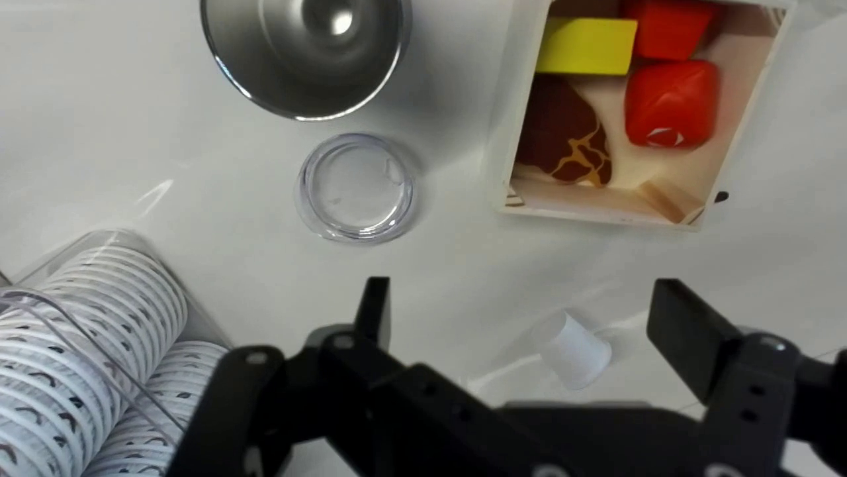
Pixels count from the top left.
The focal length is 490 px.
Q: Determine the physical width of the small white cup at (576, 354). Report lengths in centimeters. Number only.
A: 6
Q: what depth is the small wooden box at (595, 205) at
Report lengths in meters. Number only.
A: 0.31
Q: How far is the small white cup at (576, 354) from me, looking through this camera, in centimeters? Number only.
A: 39
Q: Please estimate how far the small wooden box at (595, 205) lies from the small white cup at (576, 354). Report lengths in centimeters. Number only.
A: 14
